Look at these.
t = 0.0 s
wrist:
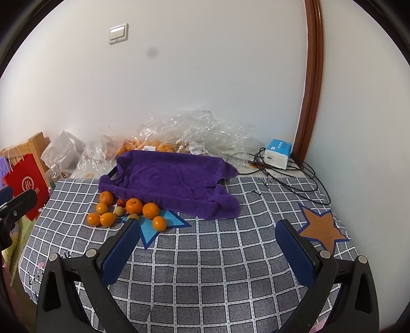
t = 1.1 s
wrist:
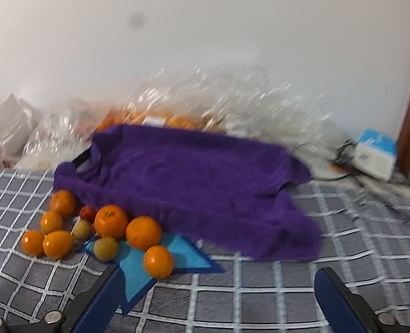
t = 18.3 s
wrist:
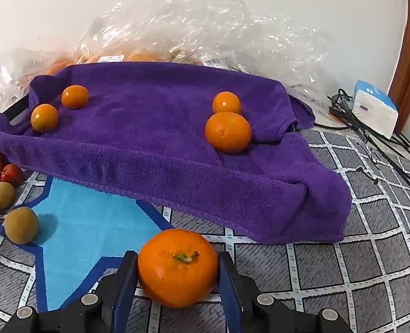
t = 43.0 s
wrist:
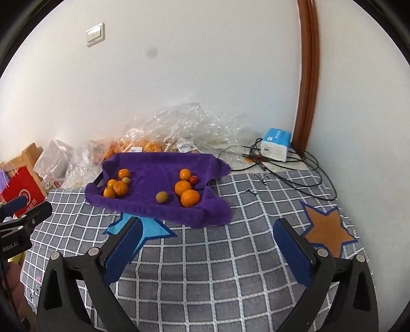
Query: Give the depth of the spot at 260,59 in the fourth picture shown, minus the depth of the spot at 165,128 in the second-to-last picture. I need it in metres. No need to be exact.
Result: 0.22
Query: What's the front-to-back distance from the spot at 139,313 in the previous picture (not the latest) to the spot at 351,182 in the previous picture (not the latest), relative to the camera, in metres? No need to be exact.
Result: 0.09
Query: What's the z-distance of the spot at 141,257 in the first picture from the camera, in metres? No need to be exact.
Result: 0.25
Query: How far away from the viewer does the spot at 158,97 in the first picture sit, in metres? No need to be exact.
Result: 0.55
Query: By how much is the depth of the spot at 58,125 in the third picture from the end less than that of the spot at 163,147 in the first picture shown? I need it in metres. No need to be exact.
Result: 0.12
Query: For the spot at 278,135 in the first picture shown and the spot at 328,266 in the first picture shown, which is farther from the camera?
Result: spot at 278,135 in the first picture shown
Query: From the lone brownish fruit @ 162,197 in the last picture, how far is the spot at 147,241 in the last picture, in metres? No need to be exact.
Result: 0.11
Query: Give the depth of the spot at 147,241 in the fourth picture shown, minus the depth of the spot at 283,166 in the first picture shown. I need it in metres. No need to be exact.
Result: -0.25
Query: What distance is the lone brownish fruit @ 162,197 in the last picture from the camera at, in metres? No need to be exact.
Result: 0.34
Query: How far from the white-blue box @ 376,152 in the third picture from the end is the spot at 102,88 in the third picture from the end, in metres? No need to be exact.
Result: 0.67
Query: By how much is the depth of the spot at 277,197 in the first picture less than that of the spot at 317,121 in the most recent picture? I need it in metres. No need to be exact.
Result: 0.07
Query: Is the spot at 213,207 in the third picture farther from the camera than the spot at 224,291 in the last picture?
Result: nope
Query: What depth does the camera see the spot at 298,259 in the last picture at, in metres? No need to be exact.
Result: 0.07
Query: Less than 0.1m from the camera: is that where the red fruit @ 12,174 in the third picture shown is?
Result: nope
